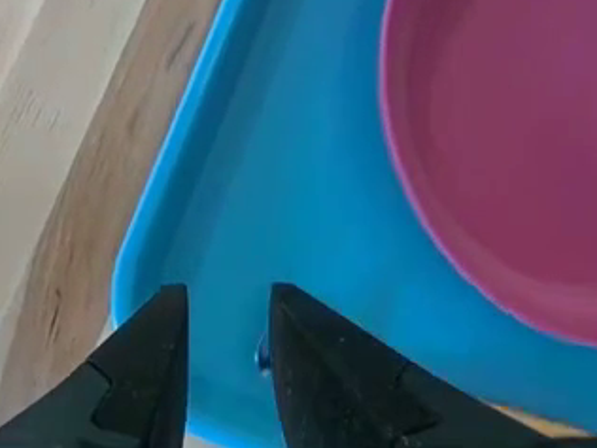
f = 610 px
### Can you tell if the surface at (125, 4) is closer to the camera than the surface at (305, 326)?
No.

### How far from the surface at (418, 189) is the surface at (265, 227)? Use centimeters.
7.3 centimetres.

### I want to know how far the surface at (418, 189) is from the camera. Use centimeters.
29.6 centimetres.

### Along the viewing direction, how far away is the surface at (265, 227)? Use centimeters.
30.1 centimetres.

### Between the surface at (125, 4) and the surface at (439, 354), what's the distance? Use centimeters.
23.4 centimetres.

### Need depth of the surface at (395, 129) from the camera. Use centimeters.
29.1 centimetres.

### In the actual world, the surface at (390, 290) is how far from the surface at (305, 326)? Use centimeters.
23.7 centimetres.

